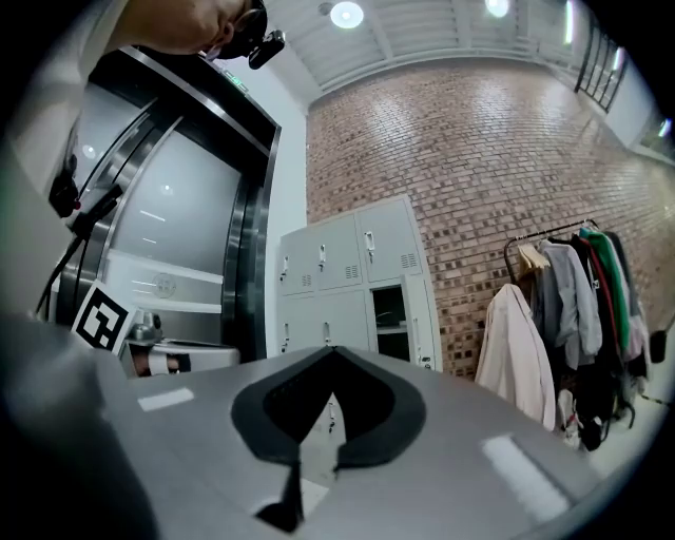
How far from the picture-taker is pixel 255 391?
4.8 centimetres

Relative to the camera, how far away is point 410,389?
5.2 cm
